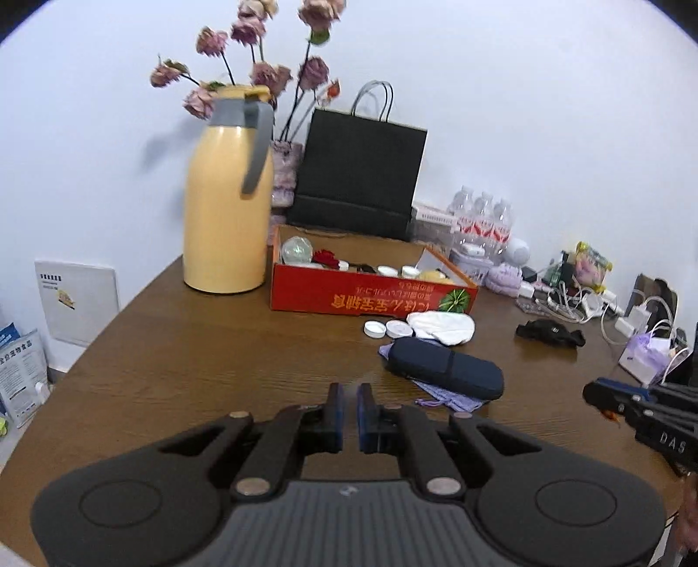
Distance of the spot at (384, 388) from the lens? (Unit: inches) The spot at (384, 388) sits about 13.8 inches away.
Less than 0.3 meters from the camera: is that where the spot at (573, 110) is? No.
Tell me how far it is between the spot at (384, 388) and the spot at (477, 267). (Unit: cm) About 51.0 centimeters.
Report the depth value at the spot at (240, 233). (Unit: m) Looks like 0.435 meters.
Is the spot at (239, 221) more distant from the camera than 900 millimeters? No.
